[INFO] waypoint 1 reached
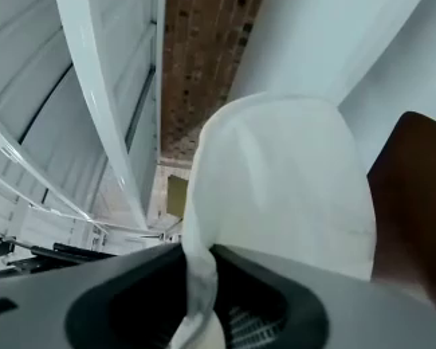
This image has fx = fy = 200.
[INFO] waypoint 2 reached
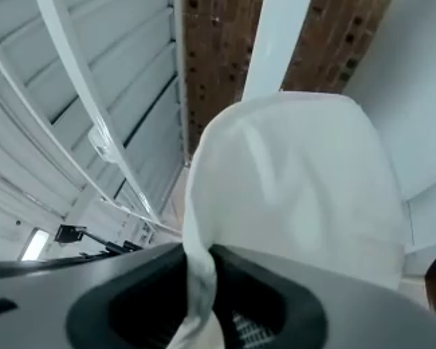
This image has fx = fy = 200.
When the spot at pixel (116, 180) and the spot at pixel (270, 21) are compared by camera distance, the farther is the spot at pixel (116, 180).
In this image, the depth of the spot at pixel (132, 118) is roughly 74.0 centimetres.
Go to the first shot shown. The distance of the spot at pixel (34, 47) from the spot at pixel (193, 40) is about 68.4 centimetres.
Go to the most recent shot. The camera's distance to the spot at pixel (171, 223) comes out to 160.2 centimetres.
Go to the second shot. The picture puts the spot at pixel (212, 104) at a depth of 120.6 centimetres.
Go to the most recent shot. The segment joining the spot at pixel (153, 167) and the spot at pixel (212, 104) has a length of 52.9 centimetres.
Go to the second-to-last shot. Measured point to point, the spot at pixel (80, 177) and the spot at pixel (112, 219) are 53.2 centimetres apart.
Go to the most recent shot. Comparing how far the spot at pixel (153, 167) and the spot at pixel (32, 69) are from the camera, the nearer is the spot at pixel (32, 69).
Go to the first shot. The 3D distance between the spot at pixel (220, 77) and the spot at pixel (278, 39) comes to 57.5 centimetres.
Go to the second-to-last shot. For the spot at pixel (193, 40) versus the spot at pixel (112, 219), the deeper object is the spot at pixel (112, 219).
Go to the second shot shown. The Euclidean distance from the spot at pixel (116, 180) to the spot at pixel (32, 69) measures 104.3 centimetres.
